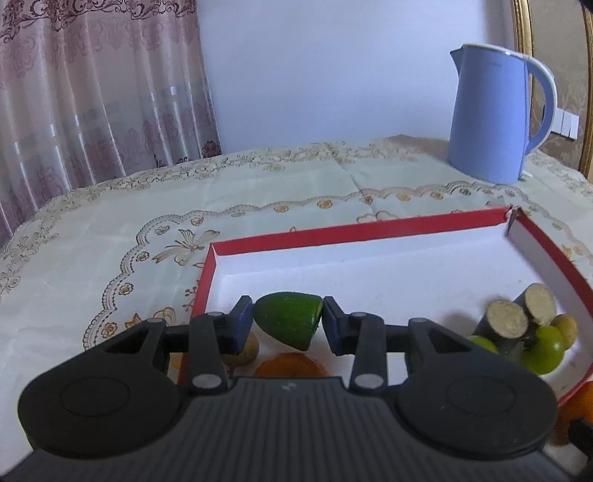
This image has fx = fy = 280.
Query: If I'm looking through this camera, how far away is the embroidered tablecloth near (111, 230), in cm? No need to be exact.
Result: Looks like 33 cm.
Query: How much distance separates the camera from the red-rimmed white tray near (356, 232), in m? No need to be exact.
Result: Roughly 0.23 m from the viewpoint.
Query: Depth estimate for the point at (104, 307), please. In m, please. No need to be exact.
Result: 0.22 m from the camera.
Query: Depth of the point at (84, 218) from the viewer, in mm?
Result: 379 mm or so.
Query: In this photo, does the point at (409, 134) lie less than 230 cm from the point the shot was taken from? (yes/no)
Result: Yes.
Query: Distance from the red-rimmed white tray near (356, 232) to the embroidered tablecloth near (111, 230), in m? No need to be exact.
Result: They're about 0.32 m apart.
